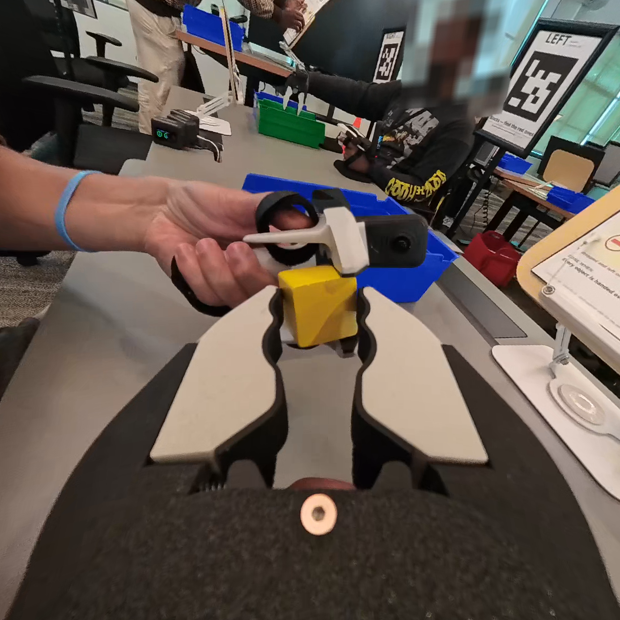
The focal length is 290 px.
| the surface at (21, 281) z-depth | 117.8 centimetres |
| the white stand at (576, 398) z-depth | 39.8 centimetres |
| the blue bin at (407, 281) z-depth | 44.4 centimetres |
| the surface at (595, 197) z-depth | 243.0 centimetres |
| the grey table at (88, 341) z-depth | 28.9 centimetres |
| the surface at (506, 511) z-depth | 5.2 centimetres |
